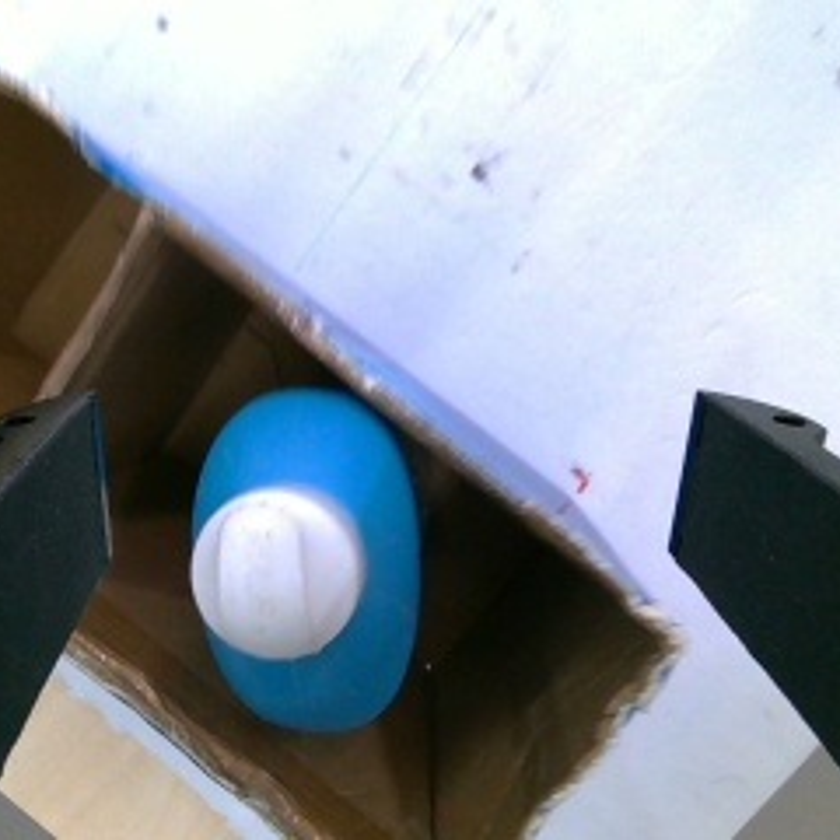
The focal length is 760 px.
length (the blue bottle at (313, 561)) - 7.8 centimetres
